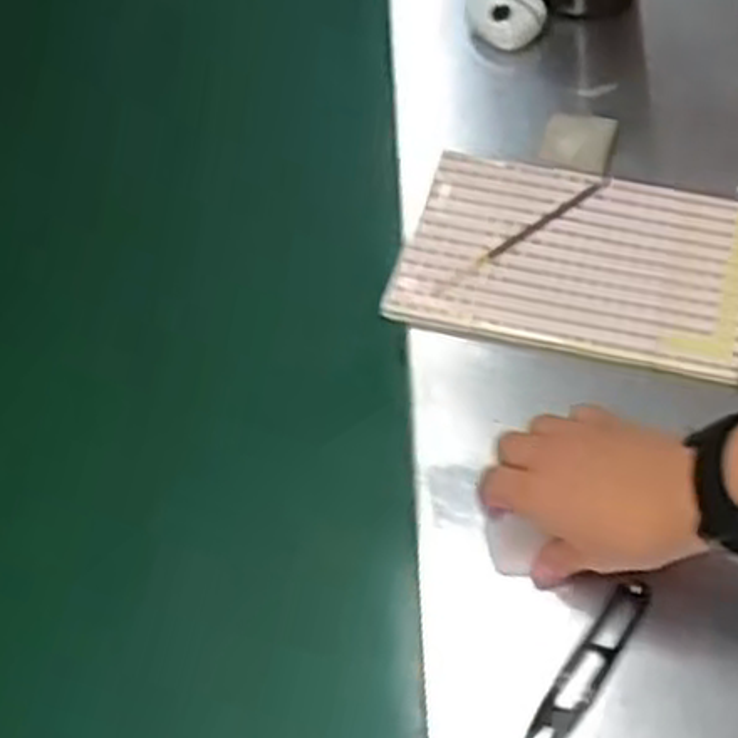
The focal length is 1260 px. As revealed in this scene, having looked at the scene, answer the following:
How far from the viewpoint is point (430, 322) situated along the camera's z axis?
2.442ft

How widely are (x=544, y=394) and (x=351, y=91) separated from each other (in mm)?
268

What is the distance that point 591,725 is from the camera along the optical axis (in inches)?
24.20

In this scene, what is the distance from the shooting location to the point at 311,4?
0.890 m

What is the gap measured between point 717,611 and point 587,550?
134mm

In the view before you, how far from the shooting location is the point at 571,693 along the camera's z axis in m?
0.624

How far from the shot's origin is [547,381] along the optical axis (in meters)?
0.728

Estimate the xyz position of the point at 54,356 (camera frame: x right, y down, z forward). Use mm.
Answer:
(-197, -8, 840)

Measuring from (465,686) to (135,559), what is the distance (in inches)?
11.12

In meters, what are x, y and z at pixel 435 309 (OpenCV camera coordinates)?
(0.041, -0.035, 0.744)

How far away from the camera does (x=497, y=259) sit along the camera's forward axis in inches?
29.55

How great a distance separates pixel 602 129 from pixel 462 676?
34.6 cm

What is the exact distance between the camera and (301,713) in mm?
866

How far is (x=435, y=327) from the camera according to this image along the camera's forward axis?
2.442 ft

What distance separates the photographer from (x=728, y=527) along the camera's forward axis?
519 millimetres

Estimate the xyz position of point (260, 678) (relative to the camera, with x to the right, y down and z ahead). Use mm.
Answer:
(-70, 209, 865)
